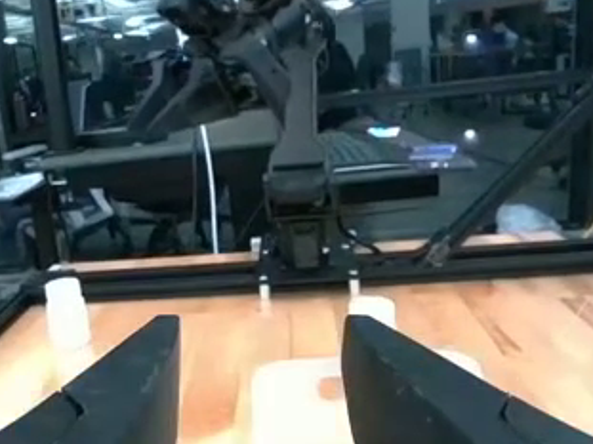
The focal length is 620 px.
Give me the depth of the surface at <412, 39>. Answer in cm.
327.1
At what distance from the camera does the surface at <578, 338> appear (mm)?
616
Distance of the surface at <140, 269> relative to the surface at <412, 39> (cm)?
275.8
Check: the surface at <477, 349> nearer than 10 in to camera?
nope
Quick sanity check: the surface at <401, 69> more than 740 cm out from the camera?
nope
